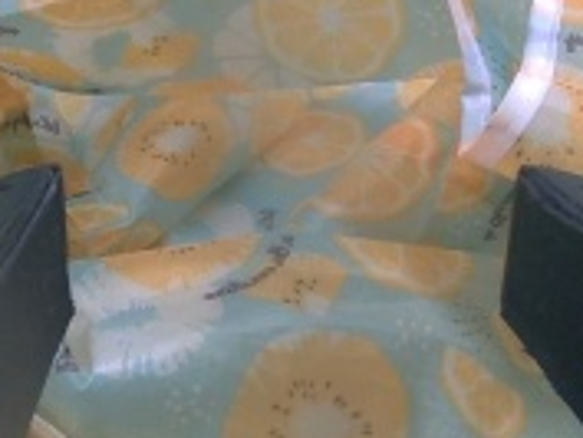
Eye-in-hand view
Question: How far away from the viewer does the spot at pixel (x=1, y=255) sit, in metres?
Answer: 0.075m.

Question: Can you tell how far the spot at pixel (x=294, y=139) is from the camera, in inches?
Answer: I'd say 7.6in.

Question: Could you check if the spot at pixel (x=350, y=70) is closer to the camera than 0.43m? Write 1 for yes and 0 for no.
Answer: 1

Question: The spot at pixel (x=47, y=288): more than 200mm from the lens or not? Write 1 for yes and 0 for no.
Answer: 0

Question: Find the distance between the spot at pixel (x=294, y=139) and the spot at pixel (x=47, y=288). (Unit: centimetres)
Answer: My estimate is 11.3cm.

